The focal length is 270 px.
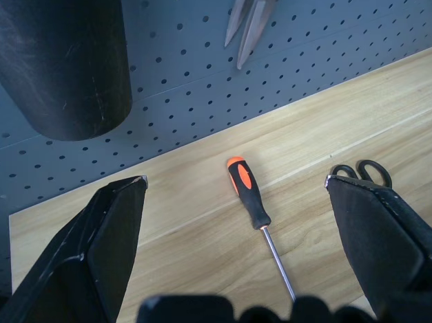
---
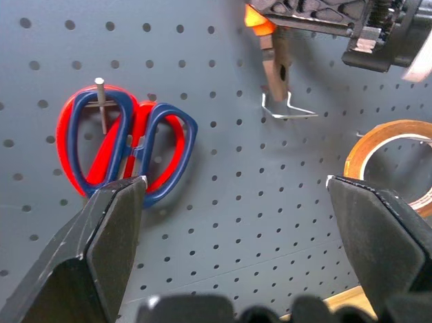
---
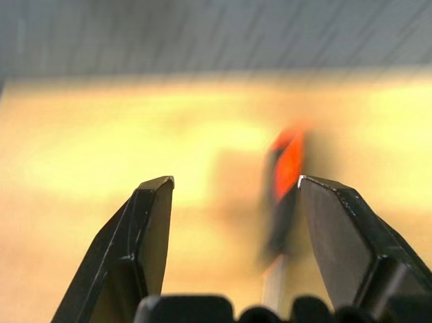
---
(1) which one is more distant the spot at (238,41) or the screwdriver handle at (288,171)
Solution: the spot at (238,41)
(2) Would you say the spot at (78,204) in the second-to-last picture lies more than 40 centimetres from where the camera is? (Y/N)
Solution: N
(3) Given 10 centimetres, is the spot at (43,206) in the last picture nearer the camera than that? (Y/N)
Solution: N
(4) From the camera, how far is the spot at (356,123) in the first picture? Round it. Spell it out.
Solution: thirty-six centimetres
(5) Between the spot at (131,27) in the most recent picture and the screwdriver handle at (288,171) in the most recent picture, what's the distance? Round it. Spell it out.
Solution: fifteen centimetres
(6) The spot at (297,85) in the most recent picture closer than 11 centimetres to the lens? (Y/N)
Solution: N
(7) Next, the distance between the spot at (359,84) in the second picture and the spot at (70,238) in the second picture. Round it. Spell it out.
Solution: twenty-nine centimetres
